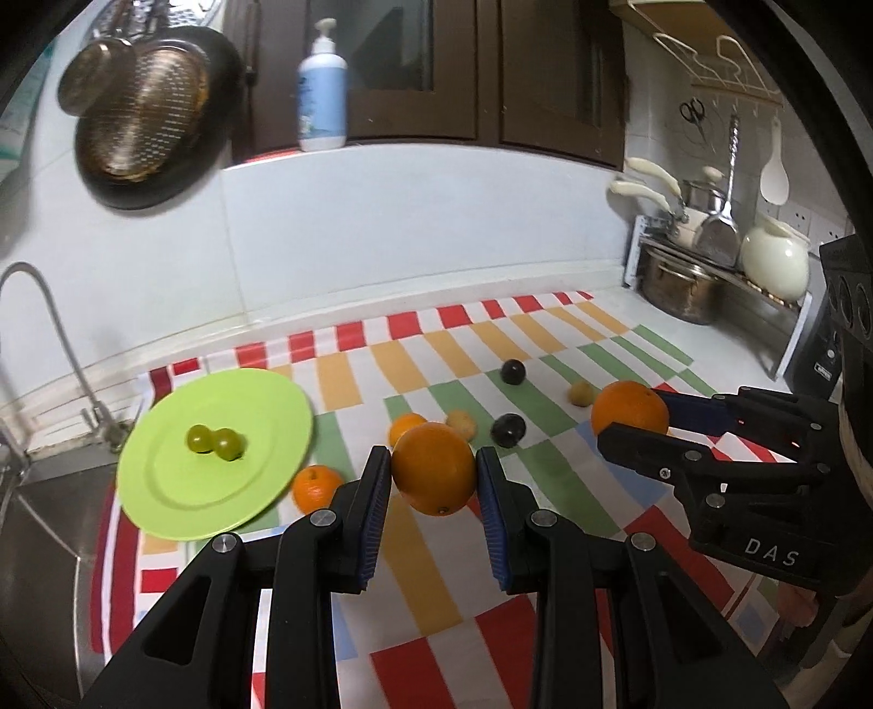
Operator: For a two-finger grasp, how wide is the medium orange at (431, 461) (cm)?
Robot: 2.9 cm
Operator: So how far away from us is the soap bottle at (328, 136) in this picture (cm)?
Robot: 31.2 cm
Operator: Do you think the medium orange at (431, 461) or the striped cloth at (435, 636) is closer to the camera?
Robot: the medium orange
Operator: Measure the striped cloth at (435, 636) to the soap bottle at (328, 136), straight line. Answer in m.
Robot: 0.478 m
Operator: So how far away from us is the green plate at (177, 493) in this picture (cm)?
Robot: 21.5 cm
